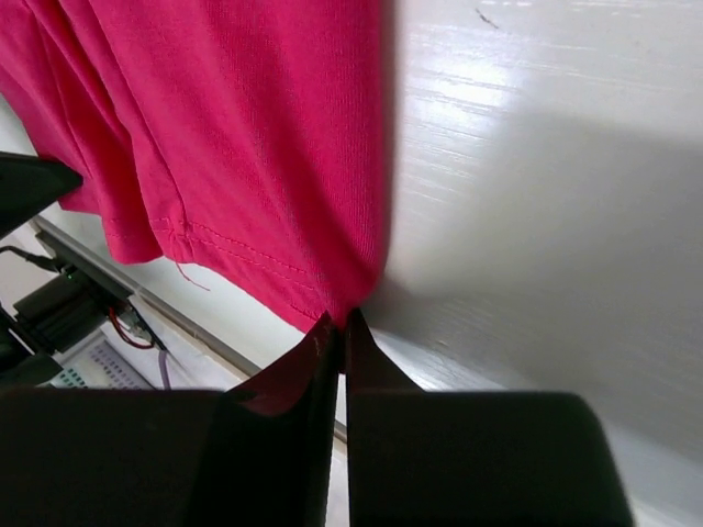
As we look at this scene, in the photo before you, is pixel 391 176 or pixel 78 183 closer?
pixel 391 176

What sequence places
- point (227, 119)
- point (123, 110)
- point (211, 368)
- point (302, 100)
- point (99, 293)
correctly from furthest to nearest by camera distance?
point (99, 293) → point (211, 368) → point (123, 110) → point (227, 119) → point (302, 100)

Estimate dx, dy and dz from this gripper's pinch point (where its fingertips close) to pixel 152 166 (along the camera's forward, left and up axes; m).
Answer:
(0.012, 0.073, 0.055)

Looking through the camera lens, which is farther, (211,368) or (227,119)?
(211,368)

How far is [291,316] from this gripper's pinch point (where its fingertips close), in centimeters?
2.8

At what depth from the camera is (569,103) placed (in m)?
0.066

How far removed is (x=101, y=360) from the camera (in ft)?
2.562

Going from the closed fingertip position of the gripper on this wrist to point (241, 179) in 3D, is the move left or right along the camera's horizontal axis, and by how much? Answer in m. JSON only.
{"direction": "left", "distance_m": 0.031}

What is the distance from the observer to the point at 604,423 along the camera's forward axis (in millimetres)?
106

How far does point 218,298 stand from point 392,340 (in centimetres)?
12.6

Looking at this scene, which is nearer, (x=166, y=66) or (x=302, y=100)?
(x=302, y=100)

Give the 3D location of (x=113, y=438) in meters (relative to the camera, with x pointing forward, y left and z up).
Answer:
(0.032, 0.018, -0.013)

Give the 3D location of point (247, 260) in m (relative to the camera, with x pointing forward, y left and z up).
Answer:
(0.162, 0.043, 0.000)

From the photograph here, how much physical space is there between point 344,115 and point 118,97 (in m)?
0.100

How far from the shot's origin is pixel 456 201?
9.2 centimetres

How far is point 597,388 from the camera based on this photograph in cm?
10.0

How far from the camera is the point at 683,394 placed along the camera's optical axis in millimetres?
86

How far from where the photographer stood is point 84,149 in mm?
169

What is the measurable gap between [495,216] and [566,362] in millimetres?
42

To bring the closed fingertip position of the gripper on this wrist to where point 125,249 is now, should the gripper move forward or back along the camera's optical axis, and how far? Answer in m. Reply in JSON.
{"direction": "forward", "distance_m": 0.042}

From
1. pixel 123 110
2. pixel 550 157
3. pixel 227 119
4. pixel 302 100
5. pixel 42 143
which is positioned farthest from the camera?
pixel 42 143

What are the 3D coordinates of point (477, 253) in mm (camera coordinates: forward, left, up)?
(98, -26, 2)

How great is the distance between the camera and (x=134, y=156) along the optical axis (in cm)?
16.4

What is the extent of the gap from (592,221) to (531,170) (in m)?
0.014

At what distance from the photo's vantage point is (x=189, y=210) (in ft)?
0.553

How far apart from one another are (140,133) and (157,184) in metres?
0.021

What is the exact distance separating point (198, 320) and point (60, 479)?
278 millimetres
